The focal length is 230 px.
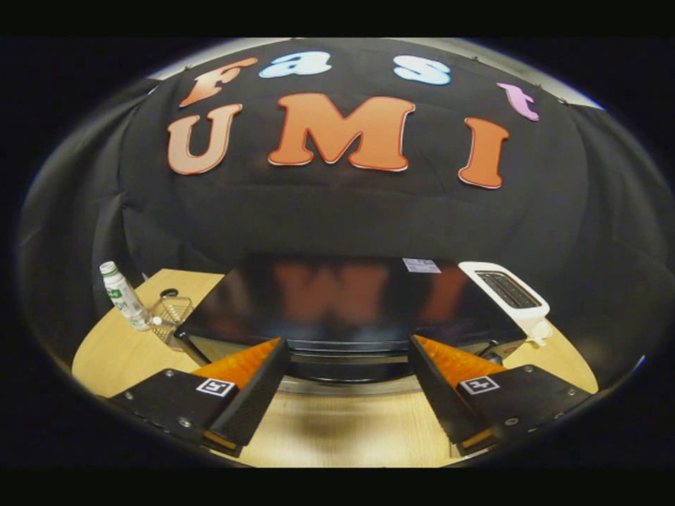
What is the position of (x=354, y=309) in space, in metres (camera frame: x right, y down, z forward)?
(0.016, 0.063, 0.217)

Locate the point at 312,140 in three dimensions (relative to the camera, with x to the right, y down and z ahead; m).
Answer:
(-0.060, -0.292, 0.464)

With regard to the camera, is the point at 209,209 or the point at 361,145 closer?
the point at 361,145

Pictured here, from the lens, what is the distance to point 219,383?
0.245 feet

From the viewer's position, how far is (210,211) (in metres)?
0.563

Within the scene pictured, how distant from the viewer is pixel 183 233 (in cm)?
60.7

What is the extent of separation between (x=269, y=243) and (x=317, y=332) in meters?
0.455

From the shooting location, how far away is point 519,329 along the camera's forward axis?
0.578 ft

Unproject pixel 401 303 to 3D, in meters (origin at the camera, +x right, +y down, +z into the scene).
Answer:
(0.067, 0.060, 0.228)

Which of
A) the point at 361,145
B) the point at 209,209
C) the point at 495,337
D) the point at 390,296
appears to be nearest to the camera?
the point at 495,337

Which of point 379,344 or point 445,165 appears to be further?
point 445,165

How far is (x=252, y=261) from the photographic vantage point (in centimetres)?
30.6

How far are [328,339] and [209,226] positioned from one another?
572 millimetres

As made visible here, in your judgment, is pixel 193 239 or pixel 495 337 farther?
pixel 193 239

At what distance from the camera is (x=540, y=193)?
1.552ft

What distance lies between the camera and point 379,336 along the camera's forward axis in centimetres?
18.0

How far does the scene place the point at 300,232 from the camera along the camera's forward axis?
0.573 meters

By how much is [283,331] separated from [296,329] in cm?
1.2

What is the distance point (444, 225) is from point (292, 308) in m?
0.472

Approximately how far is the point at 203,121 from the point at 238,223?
1.179 ft

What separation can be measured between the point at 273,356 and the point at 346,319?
0.094 m

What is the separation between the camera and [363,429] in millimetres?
222

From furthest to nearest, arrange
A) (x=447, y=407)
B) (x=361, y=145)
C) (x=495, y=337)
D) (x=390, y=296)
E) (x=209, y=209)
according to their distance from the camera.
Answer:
(x=209, y=209) → (x=361, y=145) → (x=390, y=296) → (x=495, y=337) → (x=447, y=407)
